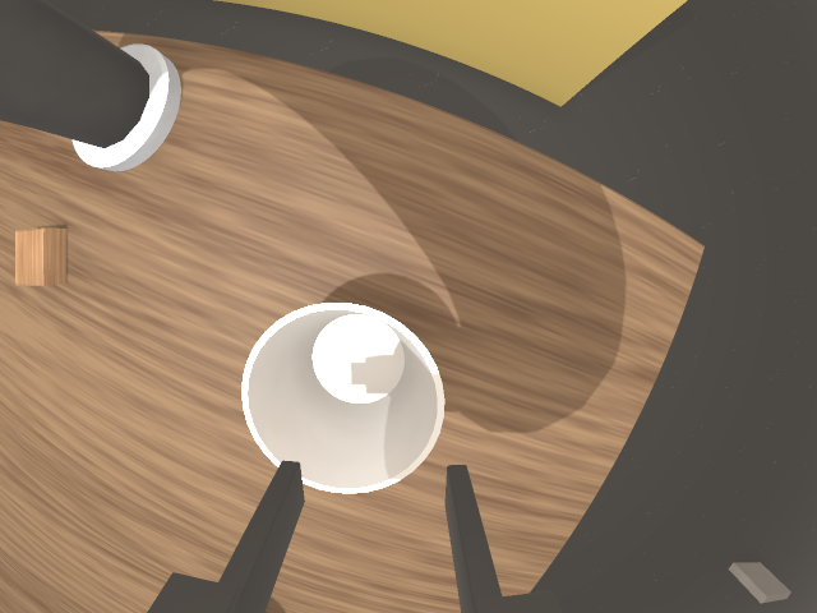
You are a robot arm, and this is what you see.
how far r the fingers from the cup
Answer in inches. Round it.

5

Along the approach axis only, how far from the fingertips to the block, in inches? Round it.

4

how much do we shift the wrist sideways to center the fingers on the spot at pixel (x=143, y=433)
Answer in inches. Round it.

left by 7

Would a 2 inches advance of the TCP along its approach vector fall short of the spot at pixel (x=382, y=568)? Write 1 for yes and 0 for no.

1

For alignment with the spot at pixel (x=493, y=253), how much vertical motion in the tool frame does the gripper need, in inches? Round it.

up by 3

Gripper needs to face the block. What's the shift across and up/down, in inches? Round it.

left by 10, then up by 3

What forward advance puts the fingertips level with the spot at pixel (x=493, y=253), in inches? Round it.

5

